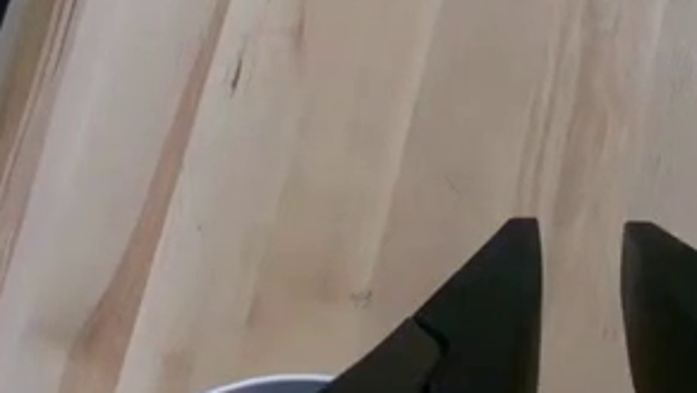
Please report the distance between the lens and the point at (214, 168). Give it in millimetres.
It's 334 millimetres away.
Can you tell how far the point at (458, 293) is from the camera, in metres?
The point at (458, 293) sits about 0.081 metres away.
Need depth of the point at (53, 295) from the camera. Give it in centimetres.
Estimated at 34.5 centimetres.
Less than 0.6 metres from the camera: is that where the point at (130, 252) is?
yes
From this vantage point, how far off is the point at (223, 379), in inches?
Estimated at 12.7 inches.
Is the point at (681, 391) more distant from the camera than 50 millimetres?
yes
